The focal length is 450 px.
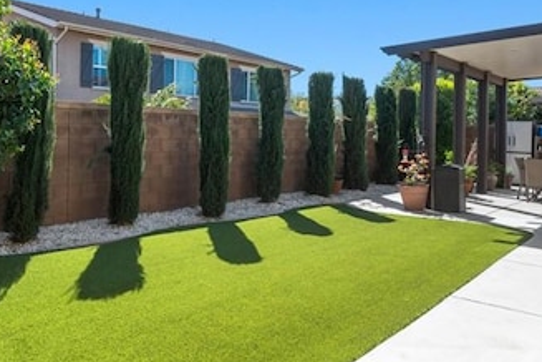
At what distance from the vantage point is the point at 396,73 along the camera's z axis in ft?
145

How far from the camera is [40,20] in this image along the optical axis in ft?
35.6

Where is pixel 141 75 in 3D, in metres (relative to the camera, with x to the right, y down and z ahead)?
(-2.02, -1.64, 6.73)

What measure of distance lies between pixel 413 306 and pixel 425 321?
28 centimetres

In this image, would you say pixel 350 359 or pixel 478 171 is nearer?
pixel 350 359

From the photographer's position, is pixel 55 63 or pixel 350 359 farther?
pixel 55 63

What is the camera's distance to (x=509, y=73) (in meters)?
13.4

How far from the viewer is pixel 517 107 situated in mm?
21176

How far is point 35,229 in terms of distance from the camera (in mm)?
5599

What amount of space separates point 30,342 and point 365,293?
2860 mm

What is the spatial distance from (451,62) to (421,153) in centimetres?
237

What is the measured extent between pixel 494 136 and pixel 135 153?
11.9 metres

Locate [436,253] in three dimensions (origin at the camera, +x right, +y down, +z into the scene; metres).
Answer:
(1.96, 0.84, 6.16)

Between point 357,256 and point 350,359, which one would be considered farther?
point 357,256

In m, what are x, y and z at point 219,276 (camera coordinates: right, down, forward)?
(-0.55, 0.95, 4.72)

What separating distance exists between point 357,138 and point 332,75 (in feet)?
6.78

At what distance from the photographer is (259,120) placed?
9.65m

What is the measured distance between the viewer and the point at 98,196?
7058 mm

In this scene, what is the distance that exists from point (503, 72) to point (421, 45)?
179 inches

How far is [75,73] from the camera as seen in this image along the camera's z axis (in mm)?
11532

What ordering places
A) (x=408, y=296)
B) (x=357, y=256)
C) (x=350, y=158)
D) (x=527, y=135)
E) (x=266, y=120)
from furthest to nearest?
(x=527, y=135) → (x=350, y=158) → (x=266, y=120) → (x=357, y=256) → (x=408, y=296)

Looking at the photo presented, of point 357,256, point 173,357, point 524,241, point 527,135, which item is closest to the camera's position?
point 173,357

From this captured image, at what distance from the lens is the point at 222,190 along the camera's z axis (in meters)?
8.13
